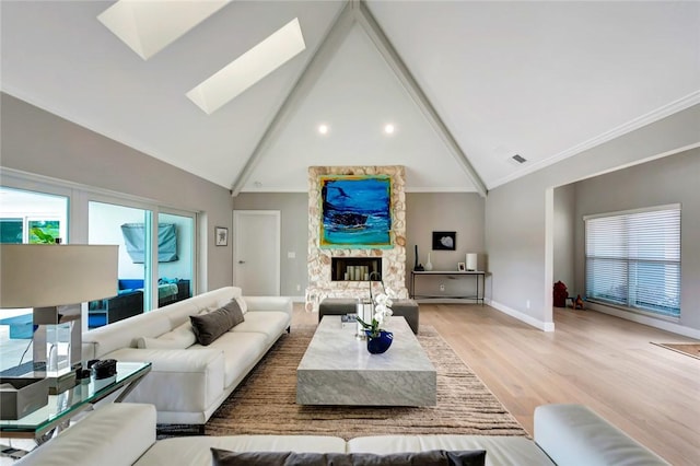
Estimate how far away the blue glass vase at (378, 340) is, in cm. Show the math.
Opposite edges: (366, 341), (392, 341)
True size ~ 22.8 cm
Apparent size = 392 - 366 = 26 px
Focal length ~ 300 px
Distance = focal length * true size / apparent size = 300 * 22.8 / 26 = 263.1 cm
